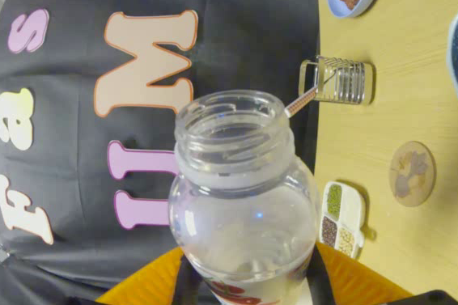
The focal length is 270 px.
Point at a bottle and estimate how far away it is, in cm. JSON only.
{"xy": [244, 192], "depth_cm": 8.6}
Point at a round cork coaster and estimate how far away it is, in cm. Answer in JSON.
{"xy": [413, 172], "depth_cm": 27.4}
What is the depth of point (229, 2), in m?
0.69
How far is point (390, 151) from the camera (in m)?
0.33
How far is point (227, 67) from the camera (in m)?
0.71
